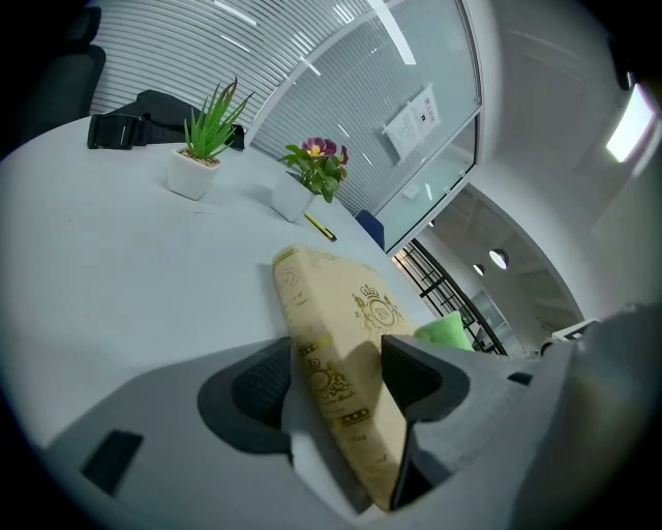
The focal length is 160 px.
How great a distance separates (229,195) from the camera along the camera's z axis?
0.639 ft

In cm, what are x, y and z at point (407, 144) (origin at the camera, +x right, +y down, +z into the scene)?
(48.8, -78.8, 83.6)

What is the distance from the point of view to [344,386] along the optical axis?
76mm

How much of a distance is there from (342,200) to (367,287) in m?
0.96

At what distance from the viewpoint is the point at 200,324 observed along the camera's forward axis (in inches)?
3.01

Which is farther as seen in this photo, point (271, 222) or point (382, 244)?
point (382, 244)

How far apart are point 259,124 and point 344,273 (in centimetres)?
69.8

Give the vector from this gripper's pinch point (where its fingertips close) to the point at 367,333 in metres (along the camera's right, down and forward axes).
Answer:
(0.018, 0.002, 0.003)

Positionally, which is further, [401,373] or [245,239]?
[245,239]

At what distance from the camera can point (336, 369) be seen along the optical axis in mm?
82

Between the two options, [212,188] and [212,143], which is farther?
[212,188]

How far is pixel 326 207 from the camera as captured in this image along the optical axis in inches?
21.28

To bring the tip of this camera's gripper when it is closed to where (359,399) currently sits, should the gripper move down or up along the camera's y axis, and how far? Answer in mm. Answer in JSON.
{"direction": "down", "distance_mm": 25}

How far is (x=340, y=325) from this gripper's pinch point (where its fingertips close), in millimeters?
13

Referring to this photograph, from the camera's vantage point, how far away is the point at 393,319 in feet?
0.51

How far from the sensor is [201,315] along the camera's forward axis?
0.08m

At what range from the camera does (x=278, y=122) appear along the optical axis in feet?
1.65

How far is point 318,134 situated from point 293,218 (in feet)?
2.10

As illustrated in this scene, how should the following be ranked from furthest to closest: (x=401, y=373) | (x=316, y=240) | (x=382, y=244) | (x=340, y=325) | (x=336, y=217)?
(x=382, y=244), (x=336, y=217), (x=316, y=240), (x=340, y=325), (x=401, y=373)

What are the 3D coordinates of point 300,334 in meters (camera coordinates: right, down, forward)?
(-0.023, 0.050, 0.100)

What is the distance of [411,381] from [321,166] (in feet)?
0.86

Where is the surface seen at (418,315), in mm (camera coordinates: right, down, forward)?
(233, 146, 386)

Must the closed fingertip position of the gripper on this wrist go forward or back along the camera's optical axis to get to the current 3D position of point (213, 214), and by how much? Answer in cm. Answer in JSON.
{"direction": "forward", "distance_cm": 3.8}

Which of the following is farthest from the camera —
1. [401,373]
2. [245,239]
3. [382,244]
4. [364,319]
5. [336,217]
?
[382,244]

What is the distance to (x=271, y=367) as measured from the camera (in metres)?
0.06

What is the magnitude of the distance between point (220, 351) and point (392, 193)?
1.38m

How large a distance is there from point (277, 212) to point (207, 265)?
178 mm
